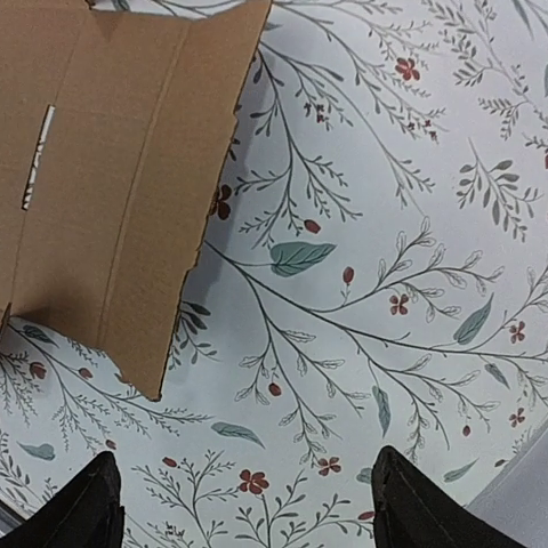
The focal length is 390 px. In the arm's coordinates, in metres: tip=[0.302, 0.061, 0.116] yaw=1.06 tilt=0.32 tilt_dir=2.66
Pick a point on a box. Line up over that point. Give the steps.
Box: at (86, 256)
Where the gripper would land: (246, 352)
Gap right in the image: about -0.081 m
Gap up in the image: about 0.052 m
Image right, in the arm's axes = (cos(yaw), sin(yaw)) = (cos(1.06), sin(1.06)) = (0.489, 0.872)
Image up, in the arm's axes = (-sin(yaw), cos(yaw)) = (-0.872, 0.489)
Move = gap right * image right + gap up * image up = -0.081 * (0.489, 0.872) + 0.052 * (-0.872, 0.489) = (-0.085, -0.045) m
Goal = tip + move = (0.302, 0.061) + (-0.085, -0.045) = (0.217, 0.016) m
Distance to move = sqrt((-0.085)^2 + (-0.045)^2) = 0.096 m
Lined up to begin with (within 0.02 m)? 0.096 >= 0.02, so no
